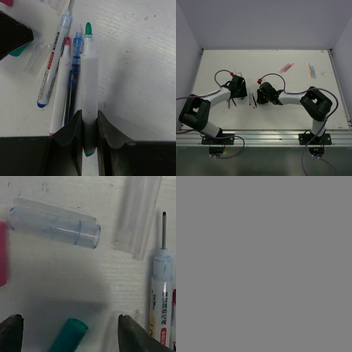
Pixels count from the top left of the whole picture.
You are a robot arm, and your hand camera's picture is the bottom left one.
<question>If I'm looking through this camera, how far away is the surface at (69, 270)?</question>
<answer>0.155 m</answer>
<question>How far apart, point to point, are the surface at (17, 245) and the surface at (148, 240)?</question>
<answer>0.066 m</answer>
<question>How far away from the viewer does the surface at (17, 245) sit?</question>
<answer>0.147 m</answer>
<question>What's the z-distance of the surface at (68, 257) from the camera?</question>
<answer>0.153 m</answer>
<question>Need depth of the surface at (135, 193) from the camera.</question>
<answer>0.149 m</answer>
<question>what is distance of the surface at (167, 222) to the camera</question>
<answer>0.157 m</answer>
<question>What's the distance from my viewpoint to the surface at (126, 241)?</question>
<answer>0.156 m</answer>
